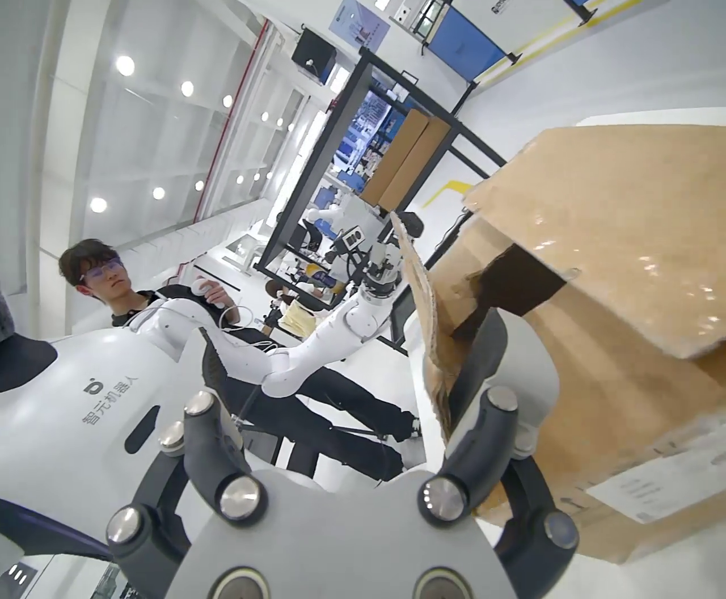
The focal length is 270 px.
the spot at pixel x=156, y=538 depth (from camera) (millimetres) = 57
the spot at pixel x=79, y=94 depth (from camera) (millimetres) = 2522
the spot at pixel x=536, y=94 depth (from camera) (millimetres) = 2090
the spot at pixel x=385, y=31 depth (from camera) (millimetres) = 3121
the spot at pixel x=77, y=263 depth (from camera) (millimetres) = 828
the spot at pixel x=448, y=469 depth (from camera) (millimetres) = 66
